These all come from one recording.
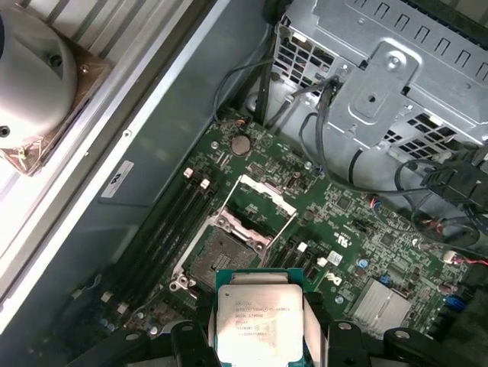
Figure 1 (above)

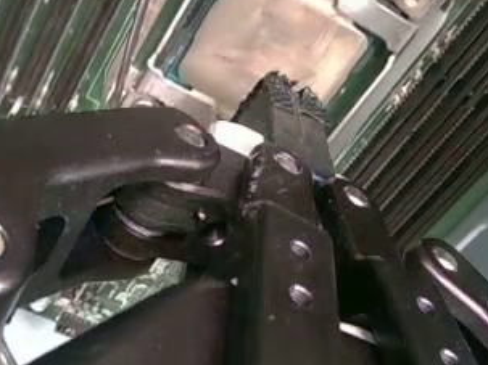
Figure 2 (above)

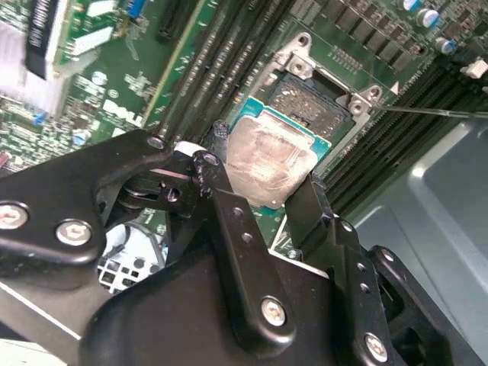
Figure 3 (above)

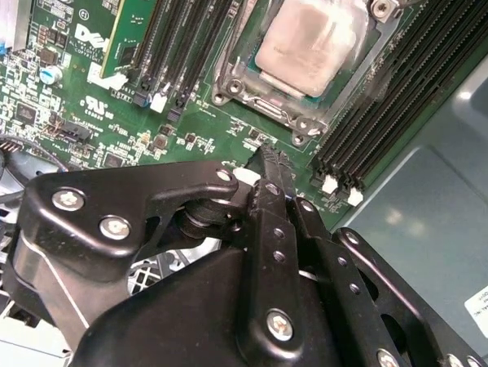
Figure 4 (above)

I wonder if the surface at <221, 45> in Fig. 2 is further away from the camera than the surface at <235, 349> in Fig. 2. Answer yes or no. Yes.
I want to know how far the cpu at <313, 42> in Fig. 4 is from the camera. About 6.6 inches.
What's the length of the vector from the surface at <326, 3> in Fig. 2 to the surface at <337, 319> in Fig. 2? About 4.3 inches.
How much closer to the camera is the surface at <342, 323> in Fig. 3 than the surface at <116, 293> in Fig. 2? 6.7 inches.
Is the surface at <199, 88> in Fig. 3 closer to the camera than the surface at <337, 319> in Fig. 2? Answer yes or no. No.
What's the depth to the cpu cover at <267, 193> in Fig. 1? About 12.5 inches.
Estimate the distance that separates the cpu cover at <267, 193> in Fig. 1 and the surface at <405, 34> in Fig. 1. About 7.2 inches.
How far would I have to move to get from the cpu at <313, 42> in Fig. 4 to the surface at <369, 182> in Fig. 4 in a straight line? About 4.0 inches.
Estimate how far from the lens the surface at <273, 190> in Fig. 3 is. About 5.9 inches.
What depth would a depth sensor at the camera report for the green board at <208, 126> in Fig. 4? About 8.0 inches.
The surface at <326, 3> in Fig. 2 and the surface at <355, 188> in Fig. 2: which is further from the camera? The surface at <326, 3> in Fig. 2.
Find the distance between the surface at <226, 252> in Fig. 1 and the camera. About 12.2 inches.
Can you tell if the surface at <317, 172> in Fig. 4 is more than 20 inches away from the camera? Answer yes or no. No.
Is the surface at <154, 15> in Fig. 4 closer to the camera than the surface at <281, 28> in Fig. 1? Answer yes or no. Yes.
